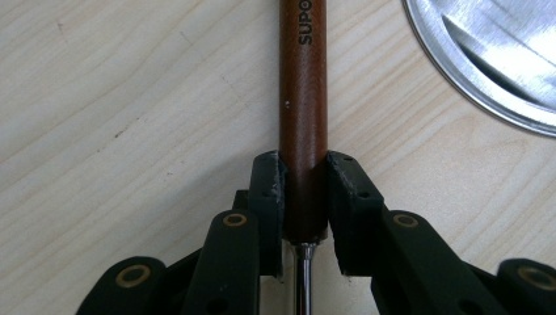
What's the camera depth reading for the surface at [89, 264], in cm?
10.9 cm
Next, the distance between the surface at [488, 43] and the metal shank seen at [302, 276]. (Unit: cm)
11.9 cm
What depth would a depth sensor at the camera report for the brown wooden handle seen at [302, 112], in cm?
8.8 cm
Camera-to-table seen at [131, 99] range, in cm?
11.5 cm
How far would I have to move to get from the brown wooden handle seen at [302, 112] to the table seen at [131, 99] in a straight line, in cm?
7.2 cm
